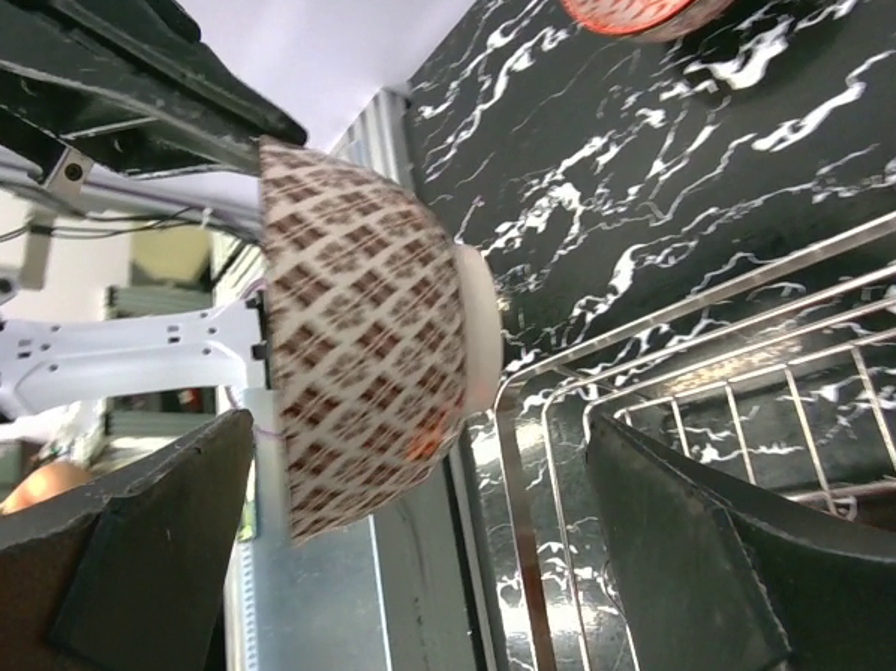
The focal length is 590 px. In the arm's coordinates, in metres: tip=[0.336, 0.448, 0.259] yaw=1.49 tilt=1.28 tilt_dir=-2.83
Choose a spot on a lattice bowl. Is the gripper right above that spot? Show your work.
Lattice bowl: at (372, 340)
Going straight down, the gripper lands at: (794, 446)
Gap right in the picture ≈ 0.016 m, ignoring height (the point only appears left of the landing spot because of the viewpoint)
Gap up in the picture ≈ 0.015 m
Picture right, in the arm's axes = (cos(yaw), sin(yaw)) = (cos(1.49), sin(1.49)) = (0.081, 0.997)
Picture up, in the arm's axes = (-sin(yaw), cos(yaw)) = (-0.997, 0.081)
Move = gap right · picture right + gap up · picture up = 0.016 · (0.081, 0.997) + 0.015 · (-0.997, 0.081) = (-0.014, 0.017) m
Target = tip + move = (0.336, 0.448) + (-0.014, 0.017) = (0.322, 0.465) m
Length of the move = √((-0.014)² + 0.017²) = 0.022 m
Lined up (within 0.02 m)? 0.022 ≥ 0.02, so no
